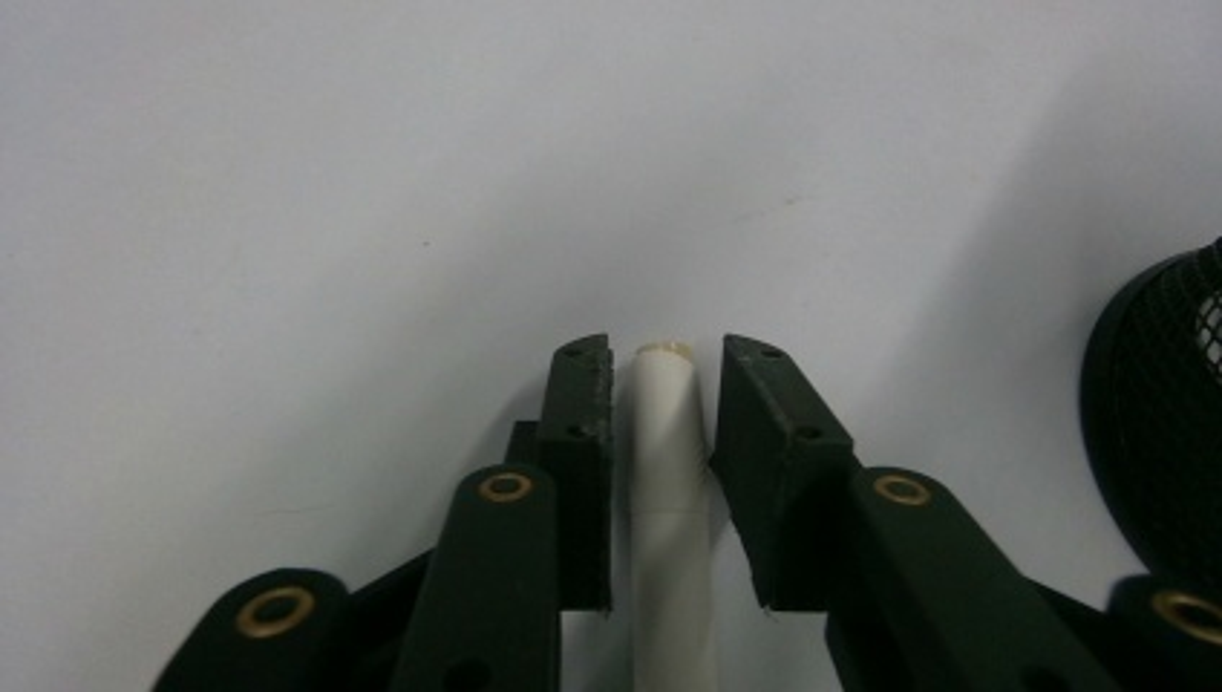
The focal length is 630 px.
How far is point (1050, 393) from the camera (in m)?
0.119
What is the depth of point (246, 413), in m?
0.114
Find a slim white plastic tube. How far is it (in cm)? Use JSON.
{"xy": [672, 592], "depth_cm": 8.4}
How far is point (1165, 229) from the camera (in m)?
0.131
